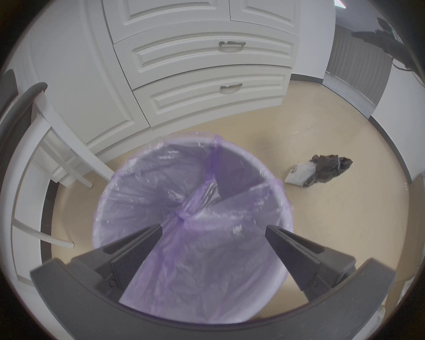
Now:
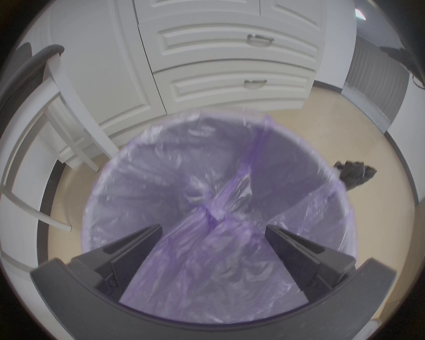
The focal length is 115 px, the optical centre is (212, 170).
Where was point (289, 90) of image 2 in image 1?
[266, 89]
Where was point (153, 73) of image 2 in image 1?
[133, 90]
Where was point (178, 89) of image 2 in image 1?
[158, 102]
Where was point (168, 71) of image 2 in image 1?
[146, 87]
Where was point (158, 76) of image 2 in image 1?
[137, 93]
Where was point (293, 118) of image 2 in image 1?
[272, 116]
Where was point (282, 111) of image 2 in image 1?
[261, 110]
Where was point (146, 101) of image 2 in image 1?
[129, 117]
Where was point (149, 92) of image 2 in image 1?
[131, 108]
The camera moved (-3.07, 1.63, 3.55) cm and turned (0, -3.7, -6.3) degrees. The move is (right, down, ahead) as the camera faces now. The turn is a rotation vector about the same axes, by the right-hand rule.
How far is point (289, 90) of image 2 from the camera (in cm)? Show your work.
Match in image 1: (266, 89)
Lens distortion: too large to triangulate
Depth by eye ≈ 45.2 cm
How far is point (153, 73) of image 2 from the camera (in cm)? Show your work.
Match in image 1: (133, 90)
Lens distortion: too large to triangulate
Depth by eye ≈ 29.5 cm
